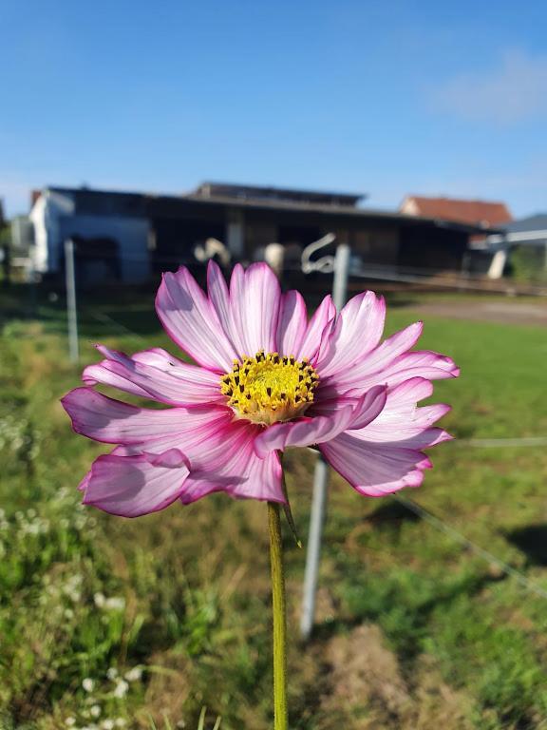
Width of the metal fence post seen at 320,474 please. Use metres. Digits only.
0.04
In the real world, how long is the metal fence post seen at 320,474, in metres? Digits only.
1.30
